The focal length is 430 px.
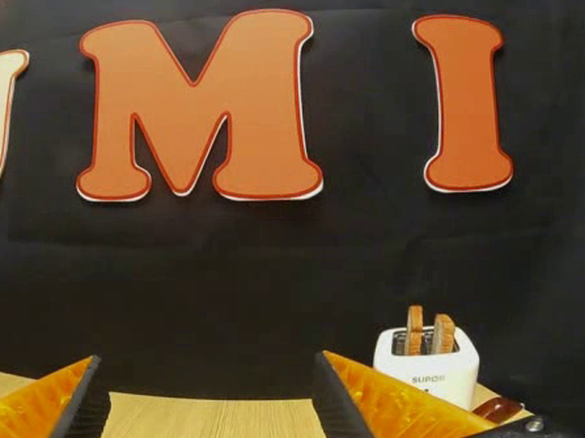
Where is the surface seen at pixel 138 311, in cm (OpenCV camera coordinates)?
(-23.8, 17.3, 62.1)

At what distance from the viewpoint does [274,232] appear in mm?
620

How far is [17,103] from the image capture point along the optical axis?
0.59 metres

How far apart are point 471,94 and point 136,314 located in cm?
66.9

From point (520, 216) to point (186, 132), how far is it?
0.56 meters

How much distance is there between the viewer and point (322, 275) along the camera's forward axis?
630mm

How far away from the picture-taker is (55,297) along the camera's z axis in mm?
612

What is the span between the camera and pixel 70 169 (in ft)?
1.97

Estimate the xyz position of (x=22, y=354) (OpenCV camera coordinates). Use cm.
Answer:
(-47.3, 30.4, 62.0)

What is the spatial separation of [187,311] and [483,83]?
633 millimetres

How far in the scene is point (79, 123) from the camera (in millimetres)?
598

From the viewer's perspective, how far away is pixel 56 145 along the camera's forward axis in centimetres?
59.6

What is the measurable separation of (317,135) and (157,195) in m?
0.26

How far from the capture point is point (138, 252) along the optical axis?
612 millimetres

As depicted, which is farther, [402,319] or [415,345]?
[402,319]

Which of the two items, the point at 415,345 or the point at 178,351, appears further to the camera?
the point at 178,351

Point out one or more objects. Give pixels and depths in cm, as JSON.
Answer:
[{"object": "toaster", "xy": [428, 362], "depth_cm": 44.2}, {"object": "black cloth wall", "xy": [210, 271], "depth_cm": 62.2}]
